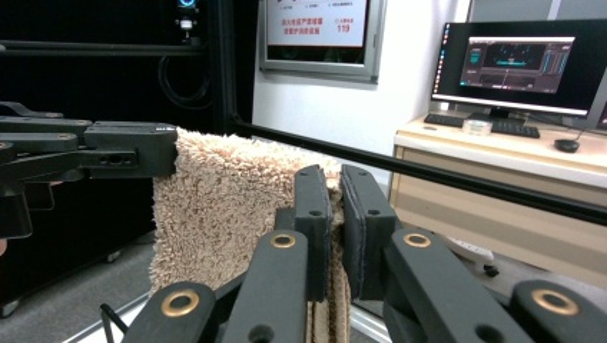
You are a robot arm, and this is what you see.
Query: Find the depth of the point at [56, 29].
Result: 95.6 centimetres
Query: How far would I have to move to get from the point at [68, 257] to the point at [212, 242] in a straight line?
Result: 156.0 centimetres
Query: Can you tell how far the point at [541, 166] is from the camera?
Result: 95.5 centimetres
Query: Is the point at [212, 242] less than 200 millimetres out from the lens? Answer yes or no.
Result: Yes
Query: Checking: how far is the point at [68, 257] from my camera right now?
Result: 134.1 centimetres
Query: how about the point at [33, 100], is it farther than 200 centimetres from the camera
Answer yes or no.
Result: No
